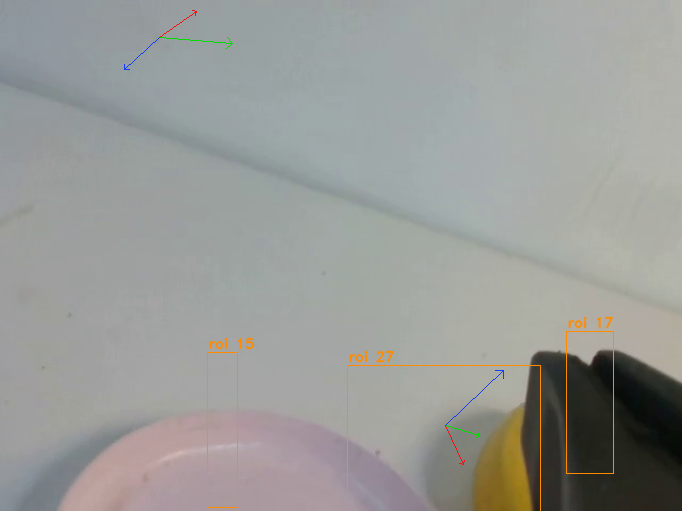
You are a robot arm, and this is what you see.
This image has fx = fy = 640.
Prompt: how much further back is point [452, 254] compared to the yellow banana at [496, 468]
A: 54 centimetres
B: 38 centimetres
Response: B

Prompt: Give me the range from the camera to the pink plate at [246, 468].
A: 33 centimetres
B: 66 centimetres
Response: A

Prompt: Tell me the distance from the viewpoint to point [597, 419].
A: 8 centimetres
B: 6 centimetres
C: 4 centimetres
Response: A

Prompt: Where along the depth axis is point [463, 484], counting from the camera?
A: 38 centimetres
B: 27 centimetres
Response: A

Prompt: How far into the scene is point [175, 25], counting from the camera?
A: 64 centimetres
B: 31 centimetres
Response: A

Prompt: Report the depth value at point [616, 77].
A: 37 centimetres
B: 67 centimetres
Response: B

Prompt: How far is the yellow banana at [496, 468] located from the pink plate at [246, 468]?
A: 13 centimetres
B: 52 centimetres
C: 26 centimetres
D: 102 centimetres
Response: A

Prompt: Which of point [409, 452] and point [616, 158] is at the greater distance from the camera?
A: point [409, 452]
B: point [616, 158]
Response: B

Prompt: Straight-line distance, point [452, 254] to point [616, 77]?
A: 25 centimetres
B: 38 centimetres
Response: A

